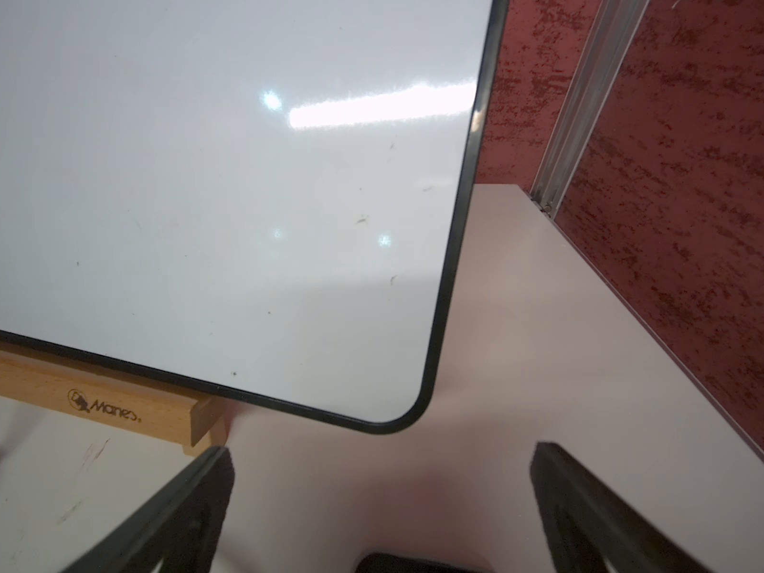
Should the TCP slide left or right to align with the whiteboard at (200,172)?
left

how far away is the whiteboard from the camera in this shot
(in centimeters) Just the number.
13.3

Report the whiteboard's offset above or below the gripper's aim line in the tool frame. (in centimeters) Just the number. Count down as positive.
-6.6

